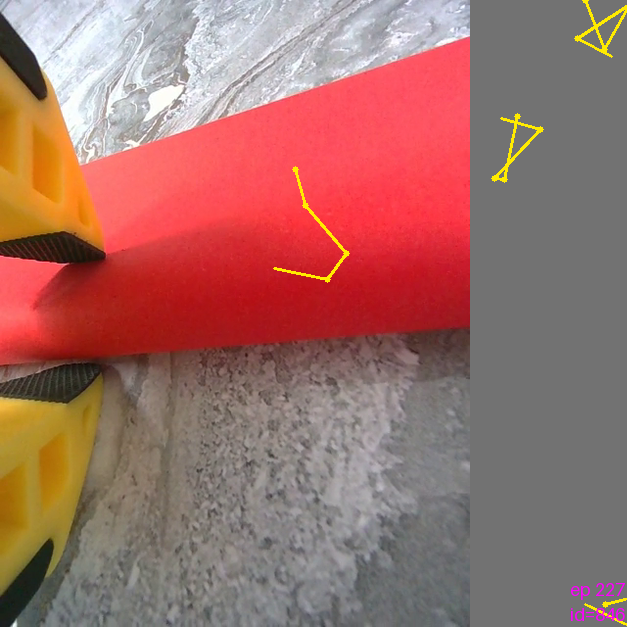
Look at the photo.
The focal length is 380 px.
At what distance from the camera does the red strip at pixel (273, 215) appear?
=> 8.6 cm.
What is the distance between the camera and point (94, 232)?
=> 8.3 cm.
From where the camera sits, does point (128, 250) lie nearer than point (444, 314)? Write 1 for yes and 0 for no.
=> 0
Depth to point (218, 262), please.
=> 8.3 cm.
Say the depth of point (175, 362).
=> 8.3 cm.
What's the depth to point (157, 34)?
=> 20.0 cm.
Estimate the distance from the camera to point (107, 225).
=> 11.5 cm.
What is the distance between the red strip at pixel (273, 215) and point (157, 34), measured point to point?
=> 17.7 cm.
